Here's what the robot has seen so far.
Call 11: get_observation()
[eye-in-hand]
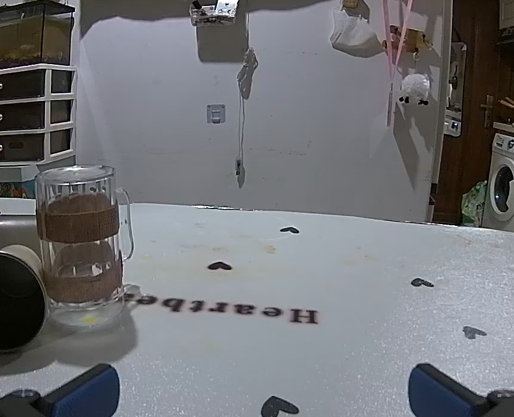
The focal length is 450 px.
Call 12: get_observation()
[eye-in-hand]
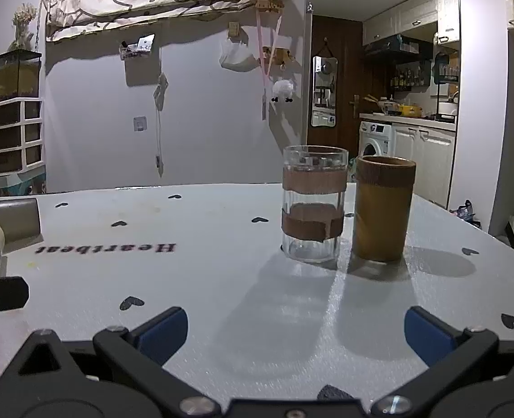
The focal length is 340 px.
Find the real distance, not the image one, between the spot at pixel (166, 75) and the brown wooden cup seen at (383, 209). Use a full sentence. The vector from the spot at pixel (166, 75) to the brown wooden cup seen at (383, 209) has a length of 1.137 meters.
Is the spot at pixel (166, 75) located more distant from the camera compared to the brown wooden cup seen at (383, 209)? yep
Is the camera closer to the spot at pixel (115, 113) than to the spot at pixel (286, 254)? nope
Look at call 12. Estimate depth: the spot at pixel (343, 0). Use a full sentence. Seen from the camera, the spot at pixel (343, 0) lies at a depth of 2.539 meters.
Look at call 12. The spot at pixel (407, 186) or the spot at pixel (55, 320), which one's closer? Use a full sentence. Between the spot at pixel (55, 320) and the spot at pixel (407, 186), the one closer to the camera is the spot at pixel (55, 320).
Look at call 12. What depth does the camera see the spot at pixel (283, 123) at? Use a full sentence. From where the picture was taken, the spot at pixel (283, 123) is about 1.330 meters away.
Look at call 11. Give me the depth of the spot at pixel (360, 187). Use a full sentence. The spot at pixel (360, 187) lies at roughly 1.311 meters from the camera.
